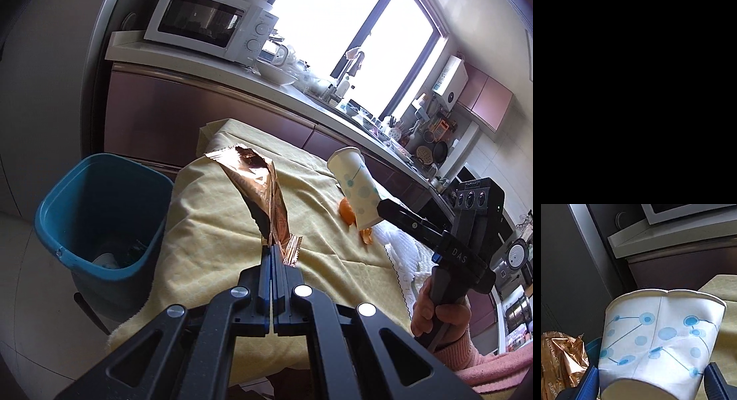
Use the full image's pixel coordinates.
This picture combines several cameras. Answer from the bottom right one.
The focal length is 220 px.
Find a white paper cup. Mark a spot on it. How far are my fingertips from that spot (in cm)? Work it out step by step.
Where the fingertips would meet: pixel (652, 376), depth ≈ 12.9 cm
White paper cup: pixel (661, 343), depth ≈ 12.1 cm
Ahead = object depth − fingertip depth = 12.1 − 12.9 = -0.8 cm
Right of the fingertips ≈ 0.5 cm
Down from the fingertips ≈ -2.1 cm
Distance = √(ahead² + right² + down²) = √((-0.8)² + 0.5² + (-2.1)²) = 2.3 cm
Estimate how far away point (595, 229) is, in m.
0.71
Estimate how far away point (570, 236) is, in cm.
69.1
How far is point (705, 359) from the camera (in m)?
0.12
